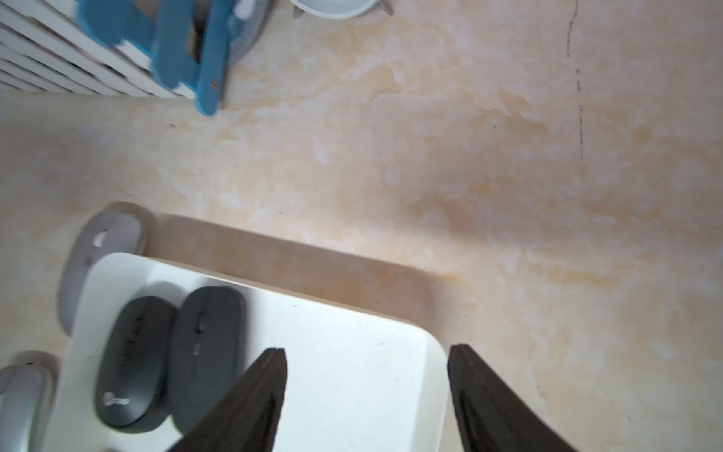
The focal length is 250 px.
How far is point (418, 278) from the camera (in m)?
0.207
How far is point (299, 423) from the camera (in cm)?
20.3
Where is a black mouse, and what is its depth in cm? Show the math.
Pixel: (131, 407)
Edges: (101, 361), (167, 366)
Size in the image = sqrt((167 - 101)^2 + (366 - 361)^2) = 66 px
Physical size: about 5.1 cm
Depth = focal length * physical size / size in the image = 250 * 5.1 / 66 = 19.3 cm
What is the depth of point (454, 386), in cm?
9.2
